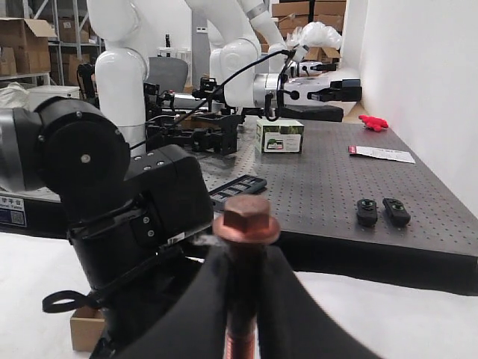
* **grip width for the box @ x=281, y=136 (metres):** 0.11
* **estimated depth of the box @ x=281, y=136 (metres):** 1.20
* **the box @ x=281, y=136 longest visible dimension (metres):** 0.16
